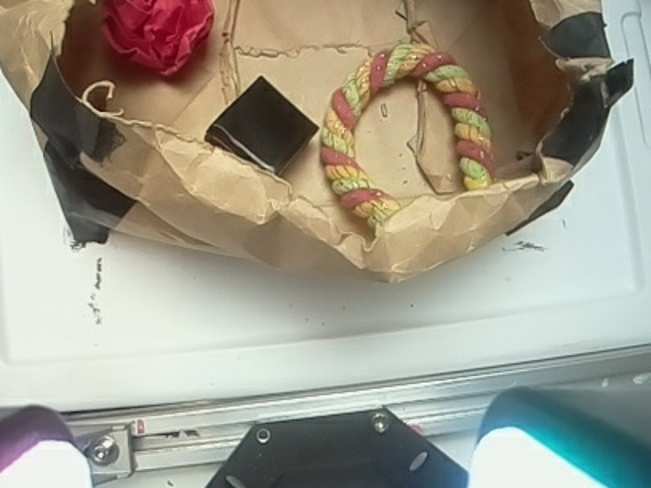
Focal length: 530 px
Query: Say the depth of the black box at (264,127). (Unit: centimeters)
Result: 24.6 cm
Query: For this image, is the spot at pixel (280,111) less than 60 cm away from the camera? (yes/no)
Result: yes
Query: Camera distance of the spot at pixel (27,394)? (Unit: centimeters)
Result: 25.2 cm
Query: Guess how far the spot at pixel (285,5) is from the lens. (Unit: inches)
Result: 10.6 in
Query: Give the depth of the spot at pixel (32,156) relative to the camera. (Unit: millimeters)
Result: 263 mm
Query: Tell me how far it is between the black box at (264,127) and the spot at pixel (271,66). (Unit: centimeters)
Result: 4.1 cm
